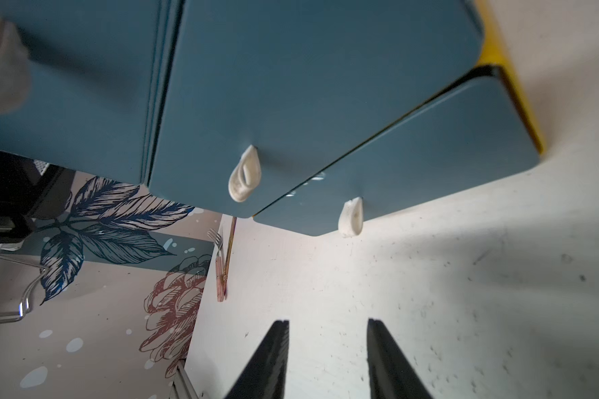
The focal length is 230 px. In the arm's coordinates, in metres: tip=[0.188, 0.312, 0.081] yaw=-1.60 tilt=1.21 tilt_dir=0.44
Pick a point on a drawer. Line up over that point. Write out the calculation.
Drawer: pixel (462, 143)
Spot straight below the gripper: (419, 336)
Gap right in the image ≈ 0.064 m
Gap up in the image ≈ 0.067 m
Image right, in the arm's axes = (cos(yaw), sin(yaw)) = (cos(-1.60), sin(-1.60)) = (-0.029, -1.000)
Image up, in the arm's axes = (-sin(yaw), cos(yaw)) = (1.000, -0.029)
Move = gap right × image right + gap up × image up = 0.064 × (-0.029, -1.000) + 0.067 × (1.000, -0.029) = (0.065, -0.066) m
New position = tip + move = (0.188, 0.312) + (0.065, -0.066) = (0.253, 0.246) m
Length of the move = √(0.065² + (-0.066)²) = 0.093 m
Lined up before moving (within 0.02 m)? 0.093 ≥ 0.02, so no
